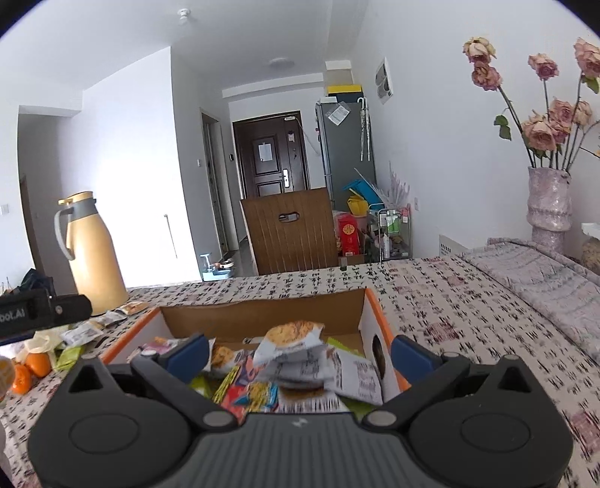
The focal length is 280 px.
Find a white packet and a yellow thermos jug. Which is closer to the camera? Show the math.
White packet: at (288, 341), depth ~ 24.3 cm
Yellow thermos jug: at (88, 248), depth ~ 53.7 cm
Depths: 24.3 < 53.7
Closer: white packet
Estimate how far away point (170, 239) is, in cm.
271.1
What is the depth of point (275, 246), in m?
1.20
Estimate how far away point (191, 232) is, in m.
2.71
